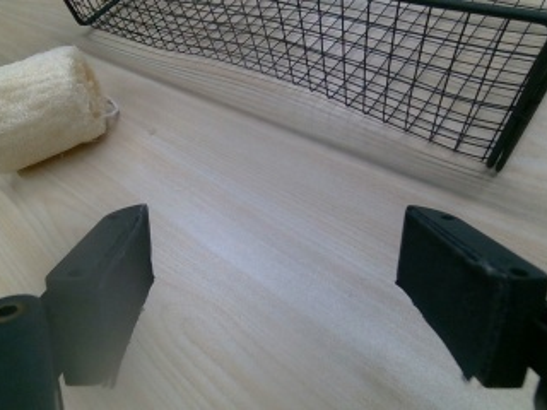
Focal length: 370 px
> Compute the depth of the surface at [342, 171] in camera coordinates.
Around 201 mm
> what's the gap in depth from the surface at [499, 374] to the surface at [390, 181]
Around 118 mm
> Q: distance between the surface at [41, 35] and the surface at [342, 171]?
Around 353 mm
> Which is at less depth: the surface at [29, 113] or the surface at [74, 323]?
The surface at [74, 323]
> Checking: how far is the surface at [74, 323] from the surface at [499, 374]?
Around 81 mm
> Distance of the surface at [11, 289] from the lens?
Around 192 mm
